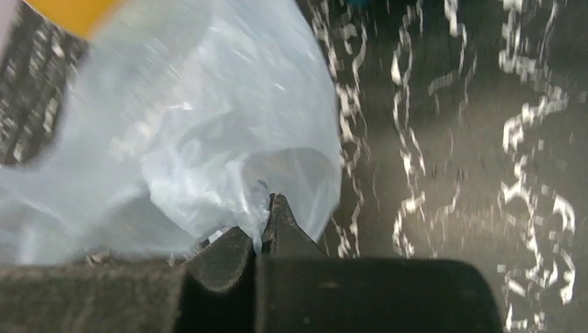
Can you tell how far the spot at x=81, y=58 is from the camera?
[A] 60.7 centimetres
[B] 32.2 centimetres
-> A
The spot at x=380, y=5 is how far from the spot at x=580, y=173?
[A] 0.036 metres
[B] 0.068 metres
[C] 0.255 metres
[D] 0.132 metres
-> C
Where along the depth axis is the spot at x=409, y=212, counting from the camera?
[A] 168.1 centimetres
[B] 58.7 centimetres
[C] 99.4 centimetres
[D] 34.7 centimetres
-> D
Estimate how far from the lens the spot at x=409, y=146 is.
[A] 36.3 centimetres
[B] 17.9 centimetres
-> A
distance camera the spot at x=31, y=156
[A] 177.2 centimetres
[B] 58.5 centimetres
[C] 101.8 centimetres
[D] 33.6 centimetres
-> B
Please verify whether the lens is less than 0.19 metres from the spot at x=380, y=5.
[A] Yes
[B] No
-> B
